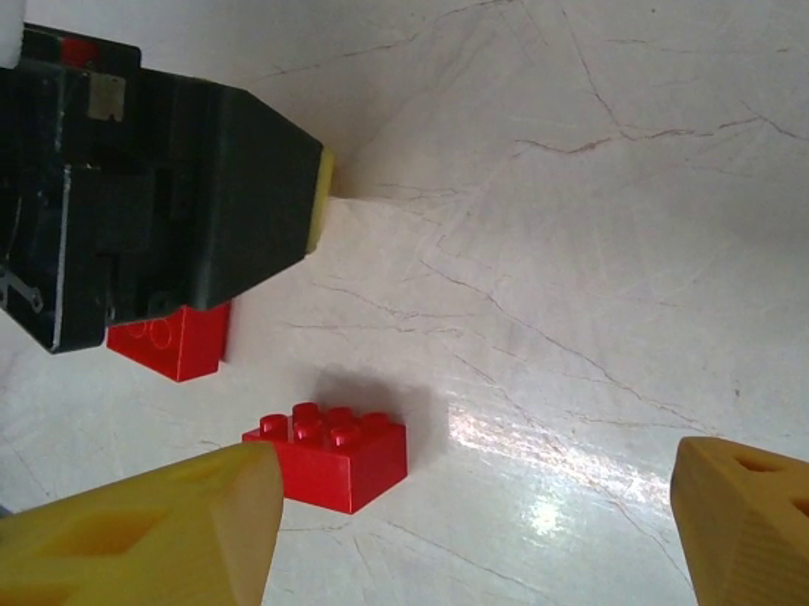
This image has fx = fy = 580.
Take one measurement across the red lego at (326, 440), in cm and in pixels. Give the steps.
Real size ≈ 3.5 cm
Edges: (317, 504), (332, 407)
Apparent size = √((332 - 317)² + (504 - 407)²) = 98 px
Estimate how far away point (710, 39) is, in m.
0.155
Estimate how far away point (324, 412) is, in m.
0.223
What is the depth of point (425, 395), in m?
0.202
